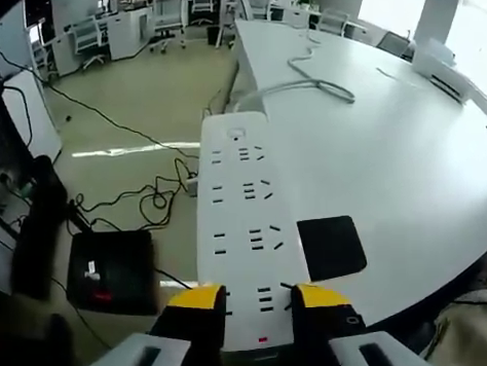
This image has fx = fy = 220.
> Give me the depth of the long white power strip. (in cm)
About 13.7 cm.
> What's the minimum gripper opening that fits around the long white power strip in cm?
About 7.0 cm.
